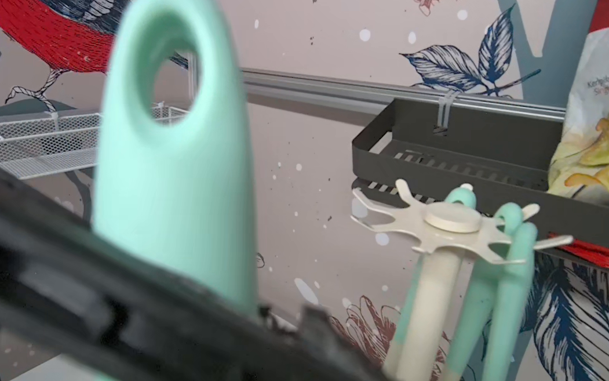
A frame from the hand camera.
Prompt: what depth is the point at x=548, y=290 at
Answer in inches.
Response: Roughly 21.9 in

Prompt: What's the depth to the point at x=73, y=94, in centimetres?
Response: Roughly 60.2 cm

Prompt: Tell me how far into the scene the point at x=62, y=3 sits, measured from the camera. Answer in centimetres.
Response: Roughly 56.7 cm

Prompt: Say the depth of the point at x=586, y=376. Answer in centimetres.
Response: Roughly 54.5 cm

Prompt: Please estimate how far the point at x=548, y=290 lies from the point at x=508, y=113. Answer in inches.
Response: Roughly 9.4 in

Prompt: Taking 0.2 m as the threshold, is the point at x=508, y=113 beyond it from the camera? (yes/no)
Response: Yes

